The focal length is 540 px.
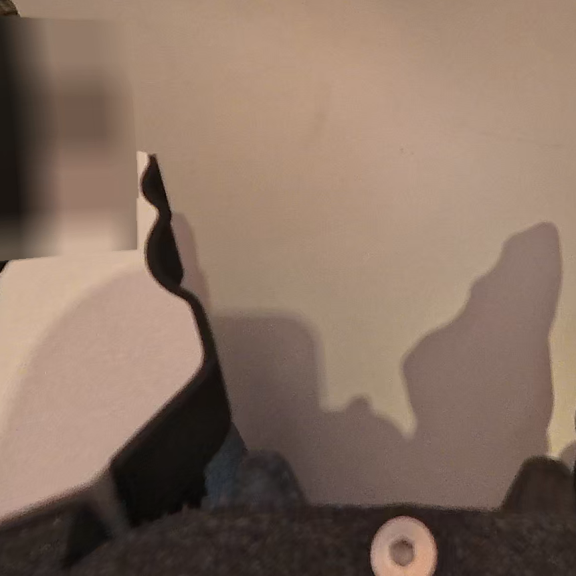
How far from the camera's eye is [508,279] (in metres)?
0.176

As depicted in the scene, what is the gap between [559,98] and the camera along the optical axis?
183 millimetres

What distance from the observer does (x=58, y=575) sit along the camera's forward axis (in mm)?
63

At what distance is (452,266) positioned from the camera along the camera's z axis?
18.1cm

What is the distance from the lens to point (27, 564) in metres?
0.065

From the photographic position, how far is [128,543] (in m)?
0.060

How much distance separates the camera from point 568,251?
0.569 ft

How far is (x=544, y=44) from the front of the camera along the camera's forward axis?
18.8 cm

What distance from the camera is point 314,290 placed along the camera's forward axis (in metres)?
0.188
